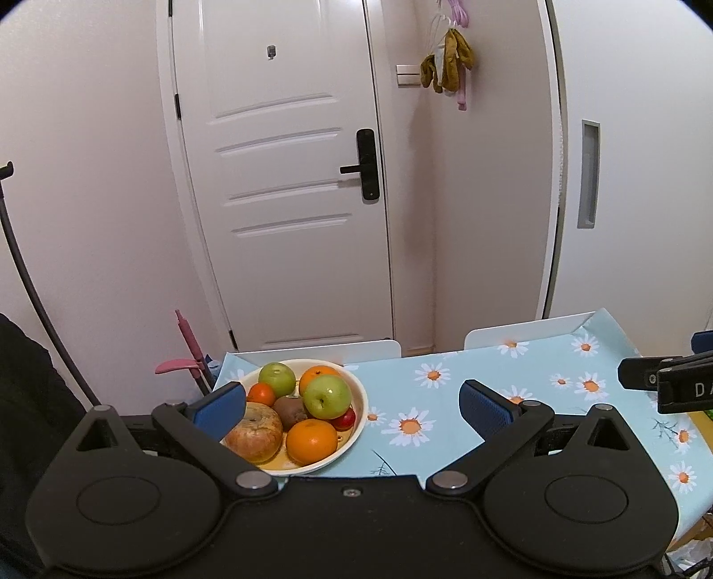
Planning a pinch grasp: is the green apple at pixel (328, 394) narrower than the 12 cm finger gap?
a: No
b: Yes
b
